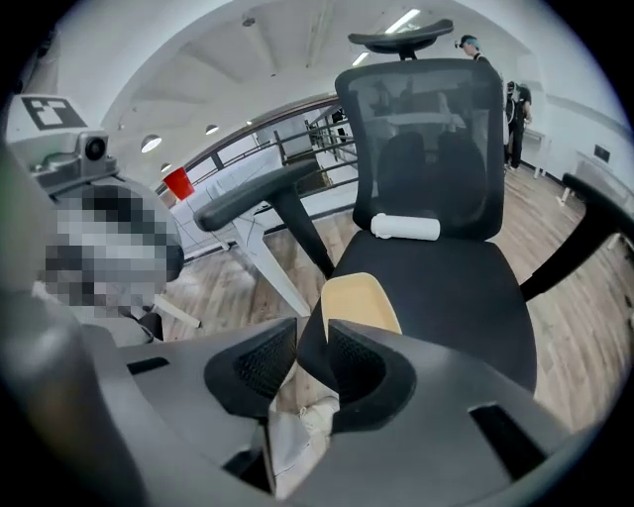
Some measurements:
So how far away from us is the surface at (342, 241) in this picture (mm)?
It's about 1175 millimetres away.
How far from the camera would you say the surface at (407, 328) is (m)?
0.239 metres.
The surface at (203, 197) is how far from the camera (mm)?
It's about 275 millimetres away.
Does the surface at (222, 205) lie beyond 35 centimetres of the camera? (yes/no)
no
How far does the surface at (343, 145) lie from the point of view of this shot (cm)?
Estimated at 114.9 centimetres.
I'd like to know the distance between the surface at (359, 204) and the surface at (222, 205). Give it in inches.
That's roughly 16.7 inches.
